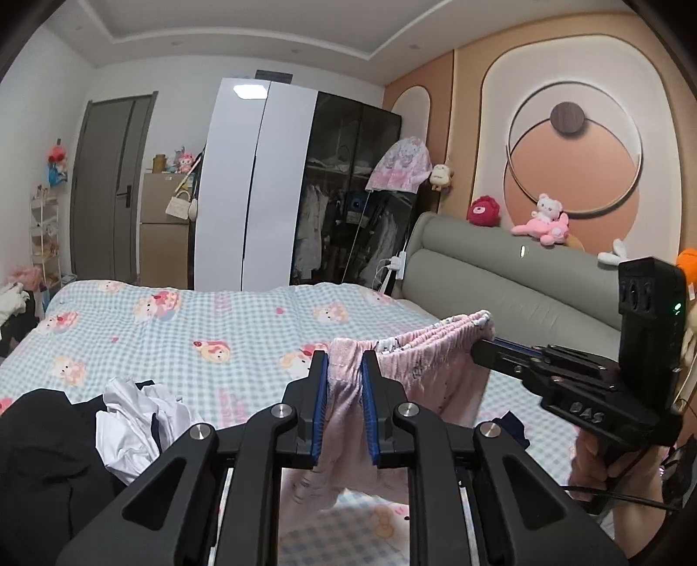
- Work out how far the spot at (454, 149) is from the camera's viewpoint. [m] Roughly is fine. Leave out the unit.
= 1.4
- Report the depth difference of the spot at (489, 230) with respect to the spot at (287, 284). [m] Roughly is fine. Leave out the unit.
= -0.9
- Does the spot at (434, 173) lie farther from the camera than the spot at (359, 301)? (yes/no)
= Yes
